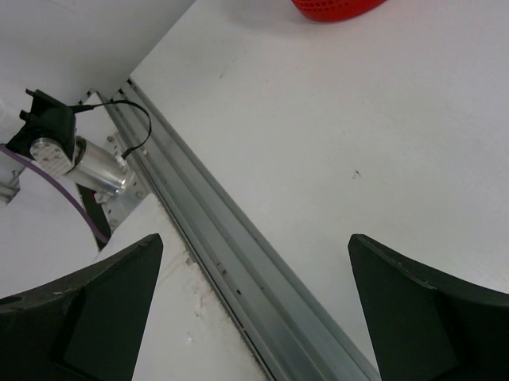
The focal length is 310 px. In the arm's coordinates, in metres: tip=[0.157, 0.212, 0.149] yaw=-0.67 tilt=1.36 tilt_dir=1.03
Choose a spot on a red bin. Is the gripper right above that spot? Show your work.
Red bin: pixel (326, 12)
Spot straight below the gripper: (348, 294)
Gap right in the image ≈ 0.028 m, after correcting for the viewing angle (in raw pixels, the point is left of the landing spot)
Gap up in the image ≈ 0.359 m
Image right, in the arm's axes = (cos(yaw), sin(yaw)) = (cos(-0.67), sin(-0.67)) = (0.784, -0.621)
Image up, in the arm's axes = (-sin(yaw), cos(yaw)) = (0.621, 0.784)
Move = gap right × image right + gap up × image up = 0.028 × (0.784, -0.621) + 0.359 × (0.621, 0.784) = (0.245, 0.264) m
Goal = tip + move = (0.157, 0.212) + (0.245, 0.264) = (0.402, 0.476) m
Length of the move = √(0.245² + 0.264²) = 0.360 m
Lined up (within 0.02 m)? 0.360 ≥ 0.02, so no
